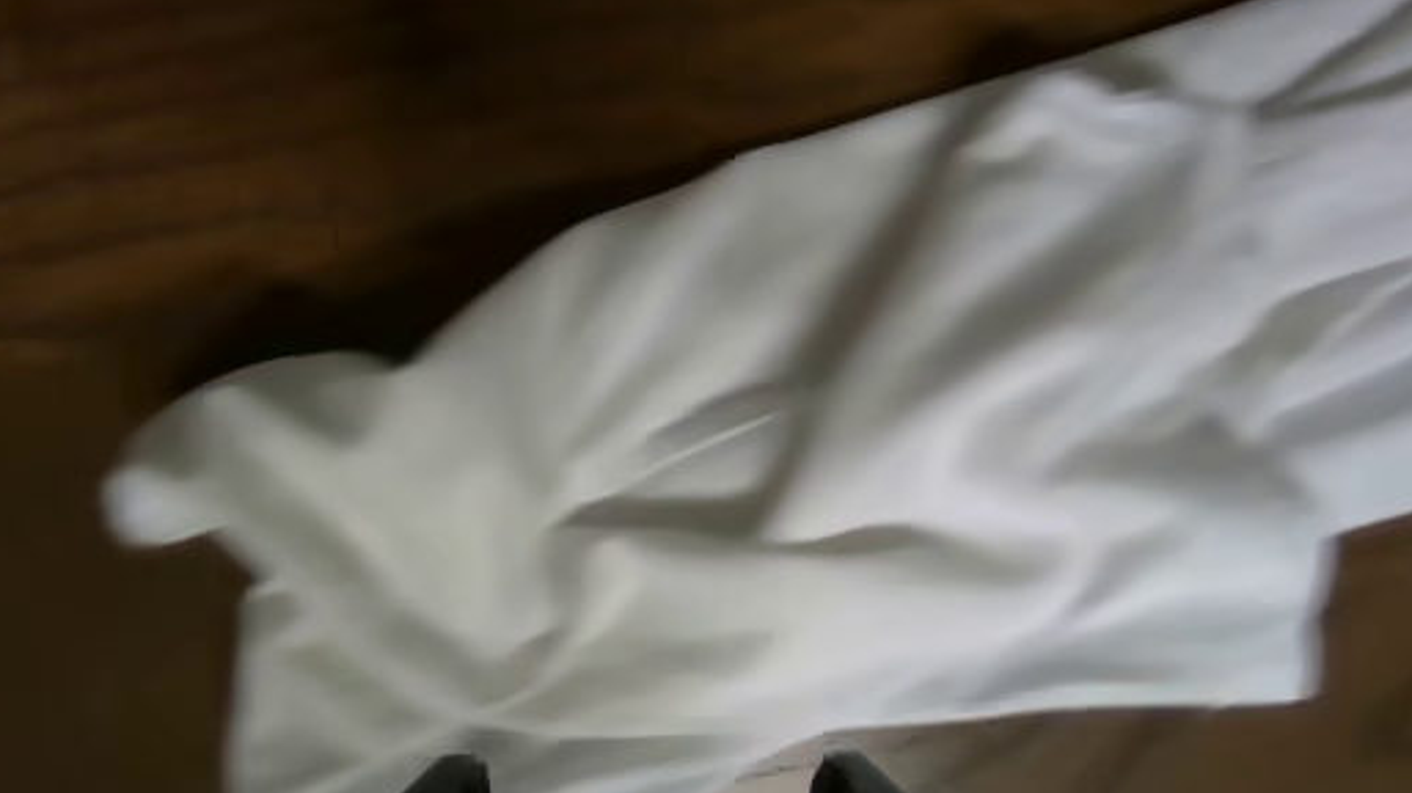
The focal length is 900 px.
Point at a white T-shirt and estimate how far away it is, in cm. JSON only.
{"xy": [868, 455], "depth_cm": 20.7}
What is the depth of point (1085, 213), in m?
0.207
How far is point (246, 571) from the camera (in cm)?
22.9
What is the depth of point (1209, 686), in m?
0.248
